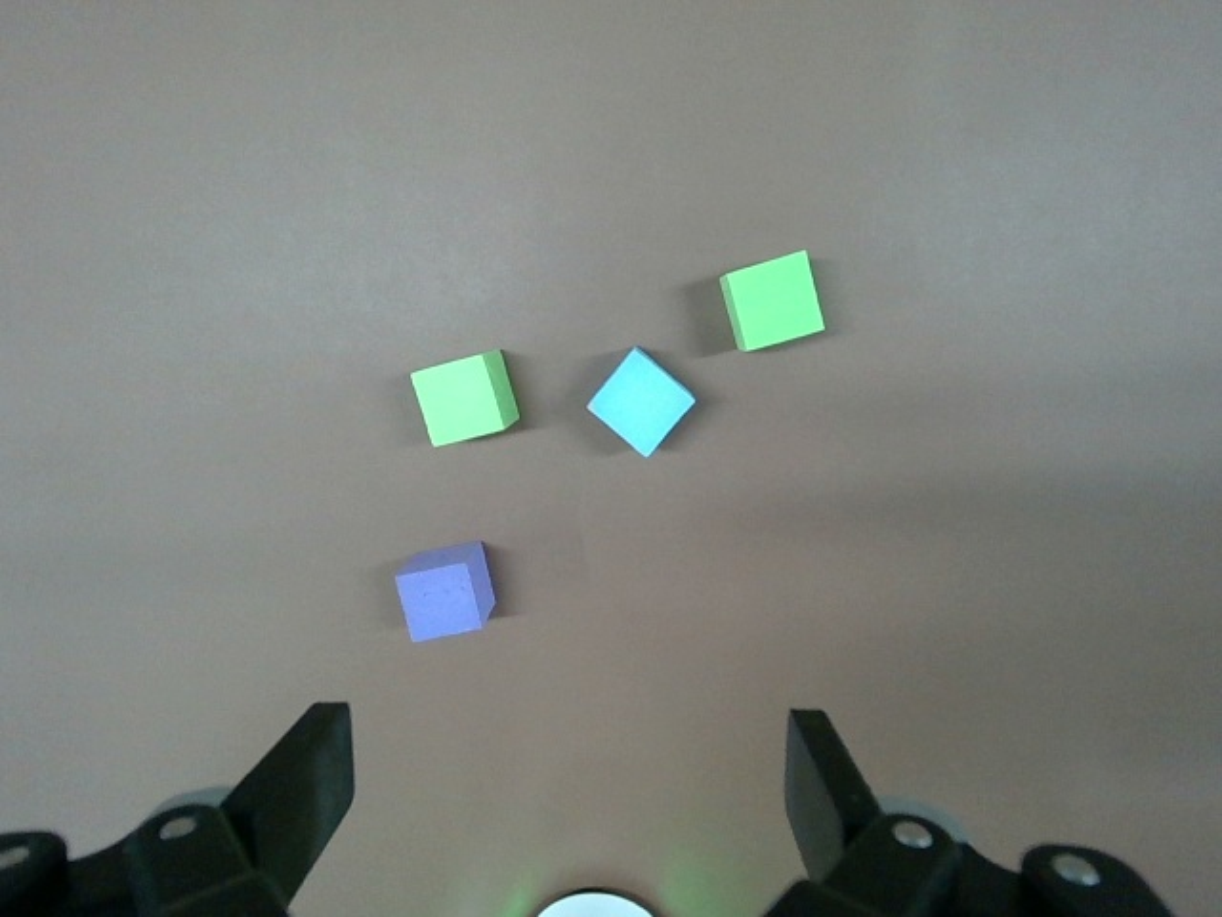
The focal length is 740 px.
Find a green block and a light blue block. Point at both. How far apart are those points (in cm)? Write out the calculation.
Green block: at (770, 297), depth: about 55.0 cm
Light blue block: at (638, 402), depth: about 56.8 cm
Difference across the image: about 12.4 cm
Depth difference = 56.8 - 55.0 = 1.8 cm
Straight-line distance = sqrt(difference across the image^2 + depth difference^2) = sqrt(12.4^2 + 1.8^2) = 12.5 cm
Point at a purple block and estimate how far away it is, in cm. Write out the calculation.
Pixel: (443, 583)
Opposite edges: (402, 600), (490, 582)
Apparent size = sqrt((490 - 402)^2 + (600 - 582)^2) = 90 px
Actual size: about 7.4 cm
Distance = focal length * actual size / apparent size = 740 * 7.4 / 90 = 60.8 cm
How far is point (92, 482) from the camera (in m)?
0.659
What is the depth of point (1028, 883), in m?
0.097
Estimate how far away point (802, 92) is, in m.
0.578
